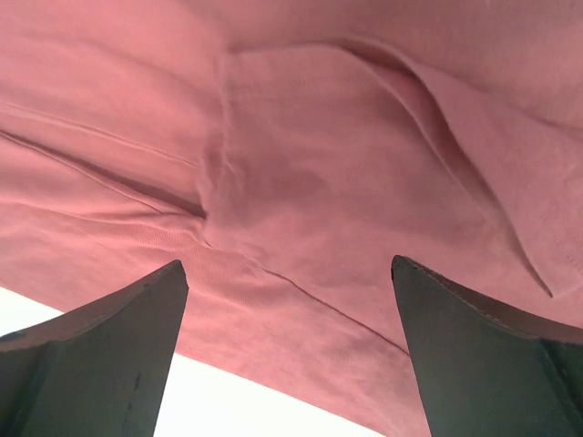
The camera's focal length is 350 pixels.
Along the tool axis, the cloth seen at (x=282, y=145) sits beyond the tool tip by 6.2 centimeters.
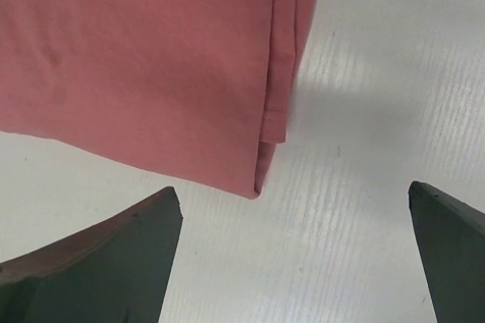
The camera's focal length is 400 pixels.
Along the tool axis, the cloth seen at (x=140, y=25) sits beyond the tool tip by 12.9 centimeters.
